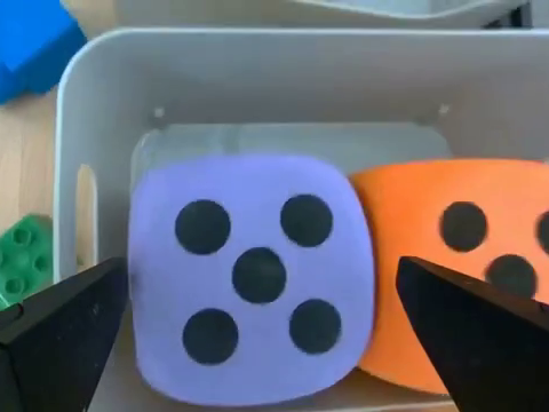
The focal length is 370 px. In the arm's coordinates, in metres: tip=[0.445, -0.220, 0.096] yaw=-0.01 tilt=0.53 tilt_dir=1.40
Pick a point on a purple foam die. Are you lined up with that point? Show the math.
Purple foam die: at (247, 269)
Spot straight below the gripper: (260, 271)
Error right in the picture ≈ -0.004 m
Error up in the picture ≈ 0.000 m
Picture right, in the arm's axes = (cos(yaw), sin(yaw)) = (cos(-0.01), sin(-0.01)) = (1.000, -0.010)
Picture up, in the arm's axes = (-sin(yaw), cos(yaw)) = (0.010, 1.000)
Move = error right × picture right + error up × picture up = -0.004 × (1.000, -0.010) + 0.000 × (0.010, 1.000) = (-0.004, 0.000) m
New position = tip + move = (0.445, -0.220) + (-0.004, 0.000) = (0.441, -0.220) m
Length of the move = √((-0.004)² + 0.000²) = 0.004 m
Lined up (within 0.02 m)? 0.004 < 0.02, so yes
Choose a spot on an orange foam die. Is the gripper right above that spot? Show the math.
Orange foam die: at (477, 263)
Spot straight below the gripper: (260, 271)
Error right in the picture ≈ 0.070 m
Error up in the picture ≈ 0.002 m
Picture right, in the arm's axes = (cos(yaw), sin(yaw)) = (cos(-0.01), sin(-0.01)) = (1.000, -0.010)
Picture up, in the arm's axes = (-sin(yaw), cos(yaw)) = (0.010, 1.000)
Move = error right × picture right + error up × picture up = 0.070 × (1.000, -0.010) + 0.002 × (0.010, 1.000) = (0.070, 0.001) m
New position = tip + move = (0.445, -0.220) + (0.070, 0.001) = (0.515, -0.219) m
Length of the move = √(0.070² + 0.001²) = 0.070 m
Lined up (within 0.02 m)? 0.070 ≥ 0.02, so no
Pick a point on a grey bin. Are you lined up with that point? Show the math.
Grey bin: at (92, 79)
Spot straight below the gripper: (260, 271)
Error right in the picture ≈ -0.055 m
Error up in the picture ≈ 0.062 m
Picture right, in the arm's axes = (cos(yaw), sin(yaw)) = (cos(-0.01), sin(-0.01)) = (1.000, -0.010)
Picture up, in the arm's axes = (-sin(yaw), cos(yaw)) = (0.010, 1.000)
Move = error right × picture right + error up × picture up = -0.055 × (1.000, -0.010) + 0.062 × (0.010, 1.000) = (-0.054, 0.063) m
New position = tip + move = (0.445, -0.220) + (-0.054, 0.063) = (0.391, -0.157) m
Length of the move = √((-0.054)² + 0.063²) = 0.083 m
Lined up (within 0.02 m)? 0.083 ≥ 0.02, so no
